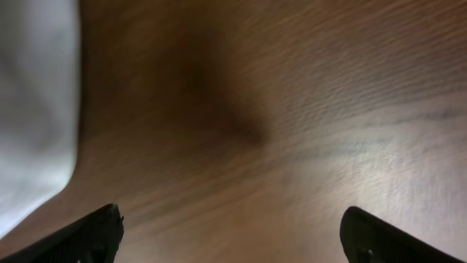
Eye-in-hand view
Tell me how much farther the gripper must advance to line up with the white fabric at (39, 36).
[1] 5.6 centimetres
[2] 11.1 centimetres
1
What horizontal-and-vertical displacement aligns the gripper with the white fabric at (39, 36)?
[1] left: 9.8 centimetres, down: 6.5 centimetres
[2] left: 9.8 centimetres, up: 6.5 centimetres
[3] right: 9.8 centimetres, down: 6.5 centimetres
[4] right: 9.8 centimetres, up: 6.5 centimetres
2
